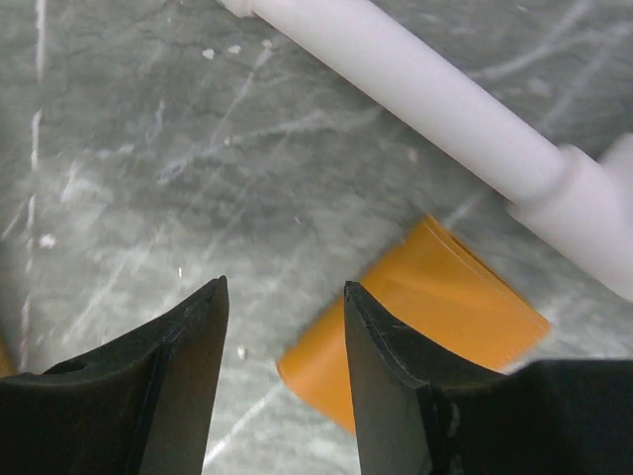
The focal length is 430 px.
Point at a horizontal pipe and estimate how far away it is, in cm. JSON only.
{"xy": [343, 30], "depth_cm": 14.1}
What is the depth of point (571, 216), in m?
0.155
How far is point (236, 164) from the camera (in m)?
0.189
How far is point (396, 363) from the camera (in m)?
0.077
